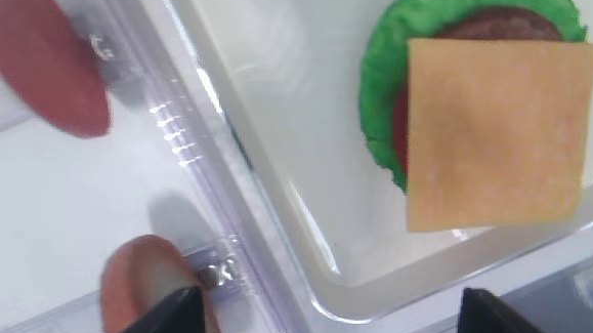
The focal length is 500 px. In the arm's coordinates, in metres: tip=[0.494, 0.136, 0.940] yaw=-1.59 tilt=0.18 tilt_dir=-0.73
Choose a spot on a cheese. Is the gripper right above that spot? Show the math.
Cheese: at (499, 109)
Going straight down, the gripper lands at: (294, 174)
Gap right in the image ≈ 0.089 m
Gap up in the image ≈ 0.038 m
Image right, in the arm's axes = (cos(yaw), sin(yaw)) = (cos(-1.59), sin(-1.59)) = (-0.019, -1.000)
Image up, in the arm's axes = (-sin(yaw), cos(yaw)) = (1.000, -0.019)
Move = gap right × image right + gap up × image up = 0.089 × (-0.019, -1.000) + 0.038 × (1.000, -0.019) = (0.036, -0.090) m
Target = tip + move = (0.494, 0.136) + (0.036, -0.090) = (0.530, 0.046) m
Length of the move = √(0.036² + (-0.090)²) = 0.097 m
Lined up (within 0.02 m)? 0.097 ≥ 0.02, so no
